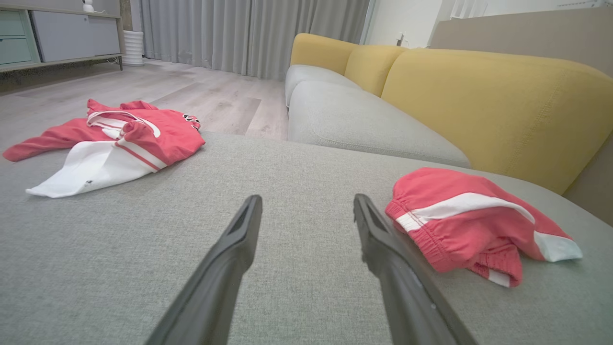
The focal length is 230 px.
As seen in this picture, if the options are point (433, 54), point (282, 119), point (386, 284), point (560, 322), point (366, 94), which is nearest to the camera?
point (386, 284)

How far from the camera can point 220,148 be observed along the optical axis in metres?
0.381

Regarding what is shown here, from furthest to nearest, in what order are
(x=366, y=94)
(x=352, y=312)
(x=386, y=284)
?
1. (x=366, y=94)
2. (x=352, y=312)
3. (x=386, y=284)

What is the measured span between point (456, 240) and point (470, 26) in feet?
5.462

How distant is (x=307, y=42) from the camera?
2580mm

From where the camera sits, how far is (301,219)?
0.260 meters

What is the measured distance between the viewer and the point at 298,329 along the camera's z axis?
170 mm

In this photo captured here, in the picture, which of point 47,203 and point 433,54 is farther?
point 433,54

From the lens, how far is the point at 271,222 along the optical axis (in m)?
0.249

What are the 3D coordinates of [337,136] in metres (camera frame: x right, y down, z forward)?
(0.087, -0.134, 0.675)

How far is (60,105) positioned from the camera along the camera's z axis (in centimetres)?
135.4

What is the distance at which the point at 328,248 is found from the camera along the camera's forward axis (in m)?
0.232

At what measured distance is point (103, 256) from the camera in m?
0.185

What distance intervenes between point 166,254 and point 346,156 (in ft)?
1.104

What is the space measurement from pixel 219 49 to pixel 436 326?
4.043 meters

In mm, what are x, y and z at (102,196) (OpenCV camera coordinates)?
(-216, 15, 238)

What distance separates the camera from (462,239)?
8.14 inches

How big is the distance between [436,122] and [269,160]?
934 millimetres

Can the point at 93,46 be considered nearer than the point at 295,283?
No

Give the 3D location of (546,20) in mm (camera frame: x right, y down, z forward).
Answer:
(978, -665, 886)

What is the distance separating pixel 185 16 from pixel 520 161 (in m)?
4.013

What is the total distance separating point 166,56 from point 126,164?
13.163 ft

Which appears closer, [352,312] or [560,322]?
[352,312]
